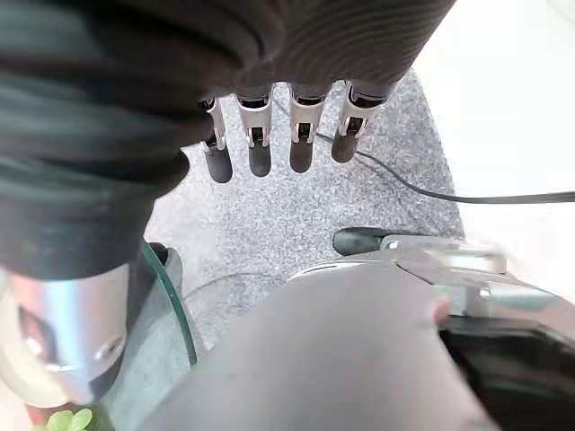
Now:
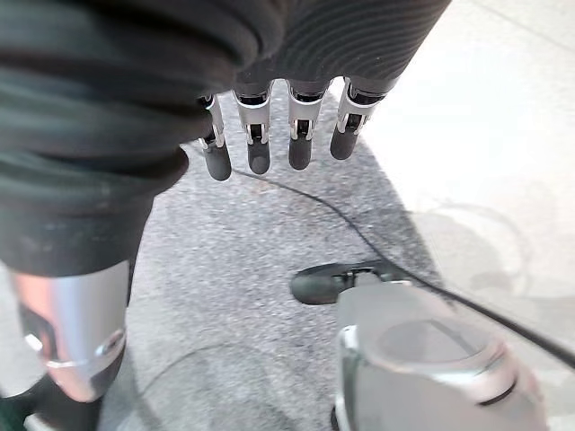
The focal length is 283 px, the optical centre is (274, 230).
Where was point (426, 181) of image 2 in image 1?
[478, 176]
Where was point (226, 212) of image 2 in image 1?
hidden
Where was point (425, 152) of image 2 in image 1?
[486, 149]
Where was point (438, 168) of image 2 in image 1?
[494, 167]
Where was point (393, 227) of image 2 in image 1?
[437, 210]
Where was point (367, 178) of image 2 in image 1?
[427, 161]
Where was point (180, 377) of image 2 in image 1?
[220, 292]
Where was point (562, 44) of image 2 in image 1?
out of view
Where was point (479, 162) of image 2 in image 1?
[531, 171]
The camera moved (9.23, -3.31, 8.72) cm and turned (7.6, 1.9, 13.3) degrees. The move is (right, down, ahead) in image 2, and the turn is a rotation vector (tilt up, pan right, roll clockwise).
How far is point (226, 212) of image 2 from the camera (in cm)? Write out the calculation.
Match in image 1: hidden, so can't triangulate
Depth ≈ 60.3 cm
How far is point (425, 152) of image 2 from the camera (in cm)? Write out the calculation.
Match in image 1: (486, 149)
Lens distortion: small
Without the rotation = (486, 149) rotated by (-7.6, -1.9, -13.3) degrees = (446, 147)
Shift in x = 446 - 425 = 21 px
Pixels from centre = 446 - 274 = 172 px
Depth = (focal length × move right - pixels from centre × move ahead) / shift = (283 × 9.23 - 172 × 8.72) / 21 = (2612.09 - 1499.84) / 21 = 1112.25 / 21 = 53.0 cm
